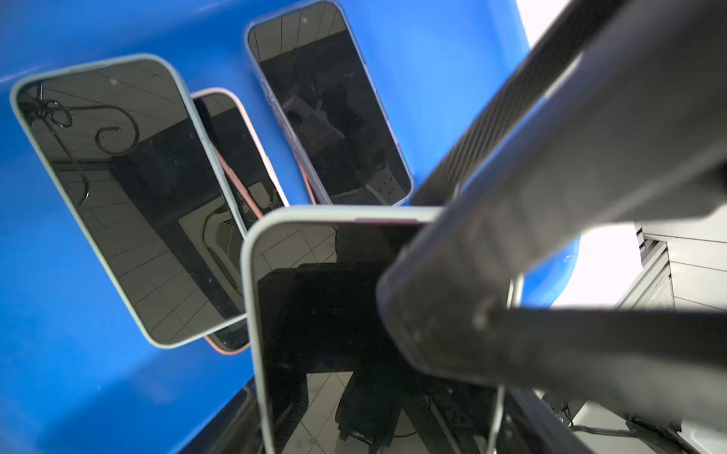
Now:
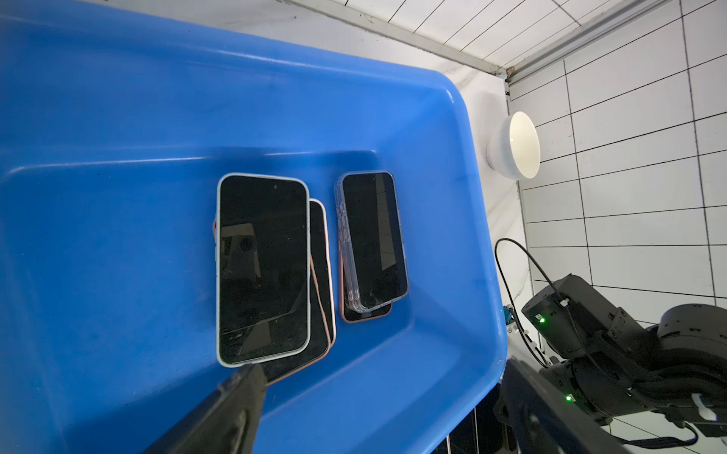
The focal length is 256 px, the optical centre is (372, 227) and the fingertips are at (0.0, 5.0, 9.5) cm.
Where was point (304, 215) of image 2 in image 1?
[186, 118]
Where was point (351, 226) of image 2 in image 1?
[289, 115]
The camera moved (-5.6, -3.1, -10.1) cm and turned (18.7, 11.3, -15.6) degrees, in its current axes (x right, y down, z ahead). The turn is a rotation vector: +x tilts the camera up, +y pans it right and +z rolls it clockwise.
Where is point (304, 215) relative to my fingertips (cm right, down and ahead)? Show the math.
In image 1: (186, 118)
Lens distortion: small
Without the rotation = (186, 118) rotated by (-18.7, -11.3, 15.6) degrees = (155, 144)
Parallax in x = 155 − 304 = -149 px
Pixels from centre = 155 − 372 = -217 px
Depth = (focal length × move right − pixels from centre × move ahead) / parallax = (256 × (-5.6) − (-217) × (-10.1)) / (-149) = (-1433.6 − 2191.7) / (-149) = -3625.3 / (-149) = 24.3 cm
Right of the camera = (x − centre x) × depth / focal length = (304 − 372) × 24.3 / 256 = -6.5 cm
Down from the camera = (y − centre y) × depth / focal length = (215 − 227) × 24.3 / 256 = -1.1 cm
From the fingertips = (right, down, depth) − fingertips = (-6.5, -1.1, 24.3) − (0.0, 5.0, 9.5) = (-6.5, -6.1, 14.8) cm
Would the fingertips close on that exact spot? no
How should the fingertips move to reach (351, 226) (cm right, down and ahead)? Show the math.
In image 1: (289, 115)
Lens distortion: small
Without the rotation = (289, 115) rotated by (-18.7, -11.3, 15.6) degrees = (263, 176)
Parallax in x = 263 − 351 = -88 px
Pixels from centre = 263 − 372 = -109 px
Depth = (focal length × move right − pixels from centre × move ahead) / parallax = (256 × (-5.6) − (-109) × (-10.1)) / (-88) = (-1433.6 − 1100.9) / (-88) = -2534.5 / (-88) = 28.8 cm
Right of the camera = (x − centre x) × depth / focal length = (351 − 372) × 28.8 / 256 = -2.4 cm
Down from the camera = (y − centre y) × depth / focal length = (226 − 227) × 28.8 / 256 = -0.1 cm
From the fingertips = (right, down, depth) − fingertips = (-2.4, -0.1, 28.8) − (0.0, 5.0, 9.5) = (-2.4, -5.1, 19.3) cm
Would the fingertips close on that exact spot? no
